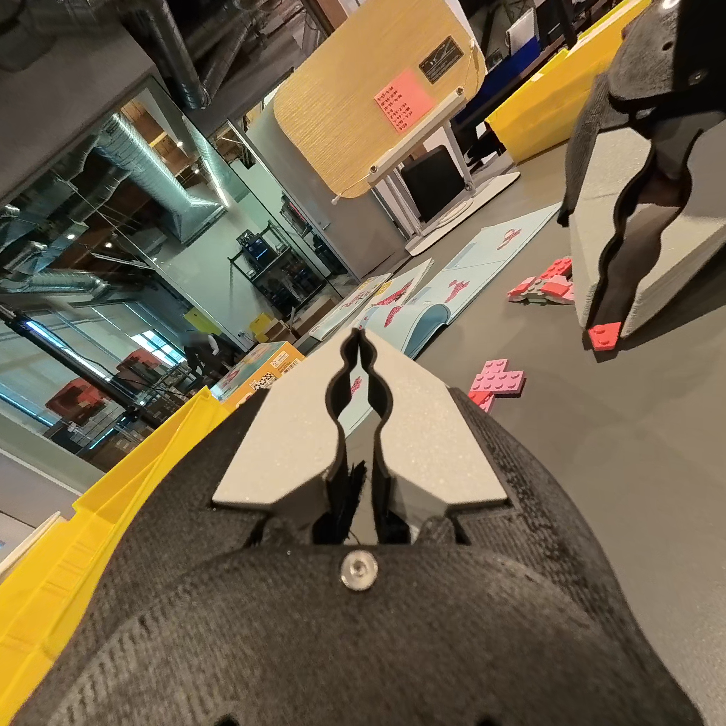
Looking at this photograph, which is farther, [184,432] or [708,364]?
[184,432]

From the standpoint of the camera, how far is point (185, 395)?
4.272 meters

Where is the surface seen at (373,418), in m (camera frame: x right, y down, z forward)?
(0.009, 0.050, 0.273)

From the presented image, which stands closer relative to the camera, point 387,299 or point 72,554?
point 72,554

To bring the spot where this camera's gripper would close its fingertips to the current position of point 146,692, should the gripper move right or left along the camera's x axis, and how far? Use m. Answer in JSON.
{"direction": "left", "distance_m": 0.028}

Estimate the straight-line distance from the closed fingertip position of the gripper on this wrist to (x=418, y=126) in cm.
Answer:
55.3

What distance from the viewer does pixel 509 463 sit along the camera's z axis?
0.073m

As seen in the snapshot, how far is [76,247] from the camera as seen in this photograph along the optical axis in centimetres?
437.7

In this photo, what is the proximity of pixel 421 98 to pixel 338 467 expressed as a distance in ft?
2.256

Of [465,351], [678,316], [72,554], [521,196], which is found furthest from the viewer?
[521,196]

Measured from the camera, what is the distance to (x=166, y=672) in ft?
0.131

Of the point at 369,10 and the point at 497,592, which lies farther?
the point at 369,10

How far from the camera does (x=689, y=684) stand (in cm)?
8.0

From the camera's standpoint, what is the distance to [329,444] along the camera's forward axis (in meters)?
0.077

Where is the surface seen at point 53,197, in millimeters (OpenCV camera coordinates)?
(-2903, -1554, 2854)

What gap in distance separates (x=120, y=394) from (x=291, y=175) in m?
4.068

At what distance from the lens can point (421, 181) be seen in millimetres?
2816

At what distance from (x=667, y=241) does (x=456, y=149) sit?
1.871ft

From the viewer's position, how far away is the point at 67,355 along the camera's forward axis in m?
0.731

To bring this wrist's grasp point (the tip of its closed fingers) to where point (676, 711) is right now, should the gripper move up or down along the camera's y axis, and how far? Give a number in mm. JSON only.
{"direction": "down", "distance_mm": 61}

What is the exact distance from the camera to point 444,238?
1.834 ft

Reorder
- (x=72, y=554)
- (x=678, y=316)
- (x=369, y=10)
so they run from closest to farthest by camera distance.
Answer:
(x=678, y=316) < (x=72, y=554) < (x=369, y=10)

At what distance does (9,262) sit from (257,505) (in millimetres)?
4948

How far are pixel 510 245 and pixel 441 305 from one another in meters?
0.125

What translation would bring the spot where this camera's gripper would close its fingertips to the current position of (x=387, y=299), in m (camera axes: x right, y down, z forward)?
(0.040, -0.091, 0.353)

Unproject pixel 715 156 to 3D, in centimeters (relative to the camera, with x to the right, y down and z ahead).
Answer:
(15.1, -8.9, 13.1)
